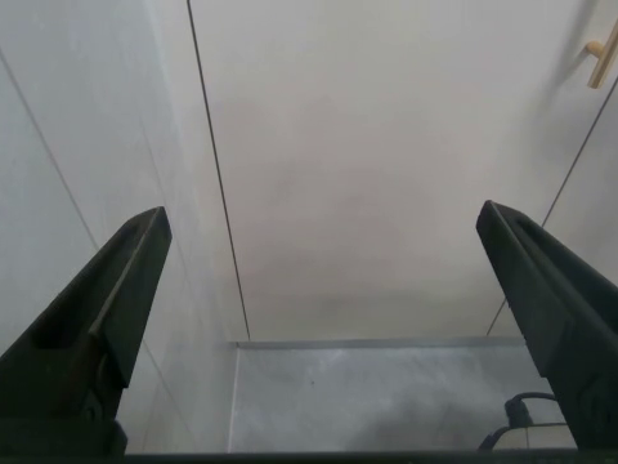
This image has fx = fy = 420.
In the comparison between the grey floor at (374, 400) and the spot at (614, 23), the closer to the camera is the spot at (614, 23).
From the lens, the spot at (116, 88) is about 28 centimeters away.
In camera coordinates, the spot at (525, 383) has a depth of 74 centimeters.
Looking at the spot at (277, 250) and the spot at (321, 30), the one further back is the spot at (277, 250).
From the viewpoint of this photo, the spot at (607, 195) is 53 centimeters away.
